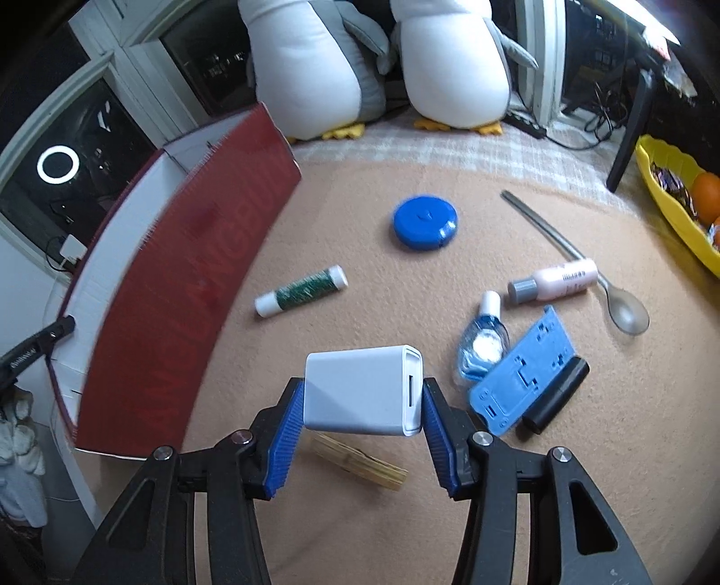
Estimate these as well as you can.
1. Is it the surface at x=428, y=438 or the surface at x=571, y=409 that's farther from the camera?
surface at x=571, y=409
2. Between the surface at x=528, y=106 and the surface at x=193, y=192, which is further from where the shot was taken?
surface at x=528, y=106
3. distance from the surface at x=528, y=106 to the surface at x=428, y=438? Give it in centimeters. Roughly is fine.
41
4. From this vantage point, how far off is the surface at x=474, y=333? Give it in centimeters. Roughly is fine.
16
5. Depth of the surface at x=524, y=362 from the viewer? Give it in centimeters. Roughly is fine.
14
